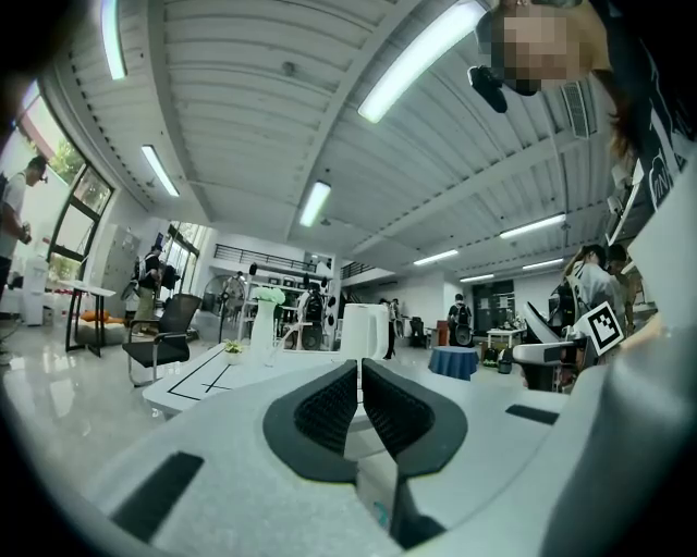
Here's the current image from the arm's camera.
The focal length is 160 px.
What's farther from the viewpoint: point (284, 239) or point (317, 135)? Format: JSON
Answer:
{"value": "point (284, 239)"}
how far point (284, 239) from point (444, 237)
[centimetres] A rough figure will do. Format: JSON
Answer:
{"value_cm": 383}
Depth to point (455, 224), please. [centimetres] A rough figure will do. Format: JSON
Answer:
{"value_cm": 287}
Checking: how far is point (317, 135) from point (455, 224)? [centimetres] A rough figure will do. Format: JSON
Answer:
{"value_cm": 288}
